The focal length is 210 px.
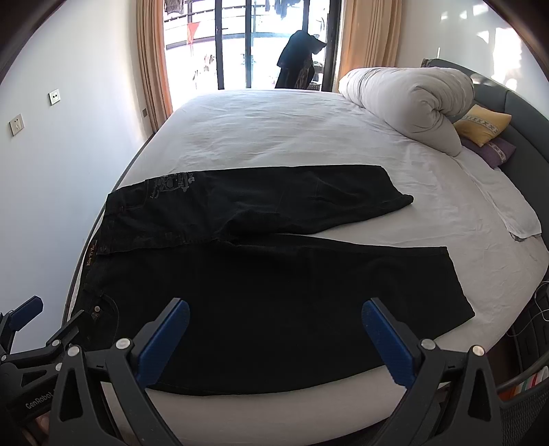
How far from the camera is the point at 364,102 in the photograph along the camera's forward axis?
3.627ft

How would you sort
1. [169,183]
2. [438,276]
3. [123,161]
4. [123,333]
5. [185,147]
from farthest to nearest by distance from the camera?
1. [123,161]
2. [185,147]
3. [169,183]
4. [438,276]
5. [123,333]

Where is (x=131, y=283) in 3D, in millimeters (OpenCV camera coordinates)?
(-231, 72, 275)

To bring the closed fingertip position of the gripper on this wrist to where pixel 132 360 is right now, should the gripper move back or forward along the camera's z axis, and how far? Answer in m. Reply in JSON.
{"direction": "back", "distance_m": 0.070}

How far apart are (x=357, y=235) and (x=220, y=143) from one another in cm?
49.7

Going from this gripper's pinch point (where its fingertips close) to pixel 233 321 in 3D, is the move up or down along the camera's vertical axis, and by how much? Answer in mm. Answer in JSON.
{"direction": "down", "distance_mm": 78}

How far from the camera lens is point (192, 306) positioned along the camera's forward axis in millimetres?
272

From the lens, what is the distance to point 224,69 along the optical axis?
1.952 meters

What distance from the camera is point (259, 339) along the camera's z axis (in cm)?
25.7

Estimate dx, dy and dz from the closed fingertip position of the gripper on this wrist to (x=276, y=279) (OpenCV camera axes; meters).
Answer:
(0.001, 0.026, 0.186)

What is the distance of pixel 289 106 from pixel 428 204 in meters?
0.837

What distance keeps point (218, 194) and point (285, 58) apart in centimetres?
211.5

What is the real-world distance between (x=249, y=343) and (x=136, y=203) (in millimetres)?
360

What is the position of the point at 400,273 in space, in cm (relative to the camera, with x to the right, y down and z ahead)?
(23.7, 6.6, 33.9)

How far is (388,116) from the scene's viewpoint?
0.918 meters

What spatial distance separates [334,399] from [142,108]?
2.610 meters

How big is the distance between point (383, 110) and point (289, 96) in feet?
1.927

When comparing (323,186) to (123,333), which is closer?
(123,333)

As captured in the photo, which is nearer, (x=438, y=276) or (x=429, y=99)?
(x=438, y=276)

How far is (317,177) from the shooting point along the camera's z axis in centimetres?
50.5

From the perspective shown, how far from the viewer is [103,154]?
110.8cm

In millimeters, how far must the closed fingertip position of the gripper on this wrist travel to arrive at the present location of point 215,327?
176

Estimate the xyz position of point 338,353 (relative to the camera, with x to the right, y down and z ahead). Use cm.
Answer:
(8.9, 16.0, 25.1)

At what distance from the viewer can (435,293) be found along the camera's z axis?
31.5 cm

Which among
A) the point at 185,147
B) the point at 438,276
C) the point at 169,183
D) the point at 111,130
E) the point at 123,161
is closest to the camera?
the point at 438,276

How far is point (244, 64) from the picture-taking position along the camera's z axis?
76.77 inches

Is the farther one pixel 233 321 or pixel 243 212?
pixel 243 212
